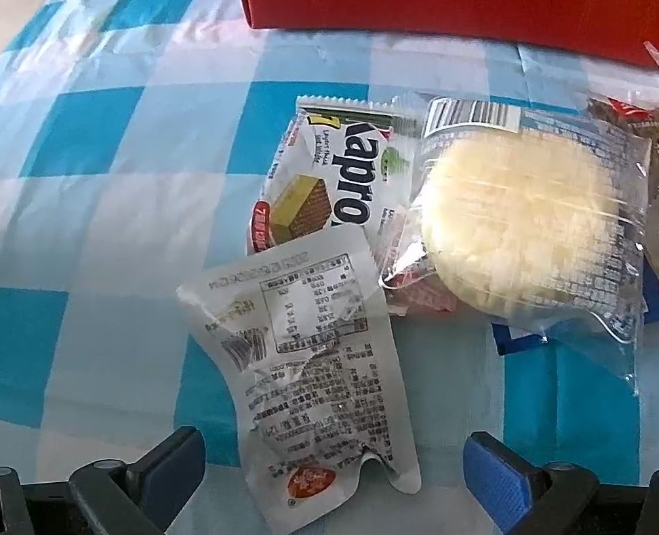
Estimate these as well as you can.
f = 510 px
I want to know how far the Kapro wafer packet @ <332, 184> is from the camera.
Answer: 0.179 m
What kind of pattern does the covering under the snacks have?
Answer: Blue and white checks
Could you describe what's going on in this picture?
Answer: Several packaged snacks lie close together on a covered surface, including a wafer packet, a pale round food item in clear wrapping and a whitish pouch covered in printed text. The dark fingers of a gripper reach in from the bottom of the view, and part of something red shows along the top edge.
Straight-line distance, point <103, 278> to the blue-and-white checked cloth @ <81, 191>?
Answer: 0.050 m
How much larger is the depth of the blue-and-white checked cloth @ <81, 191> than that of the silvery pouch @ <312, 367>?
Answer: 0.059 m
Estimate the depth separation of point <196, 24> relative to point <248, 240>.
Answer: 0.084 m
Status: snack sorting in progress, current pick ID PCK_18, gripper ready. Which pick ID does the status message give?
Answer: PCK_18
